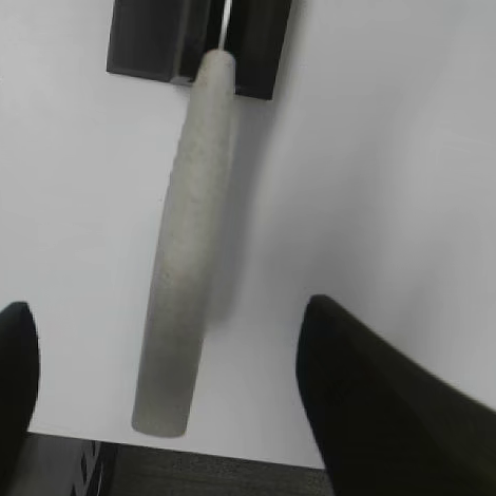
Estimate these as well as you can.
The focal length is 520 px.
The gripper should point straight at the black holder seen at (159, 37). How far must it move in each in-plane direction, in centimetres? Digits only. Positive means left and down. [0.2, -5.7]
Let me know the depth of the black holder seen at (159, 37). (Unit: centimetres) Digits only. 23.2
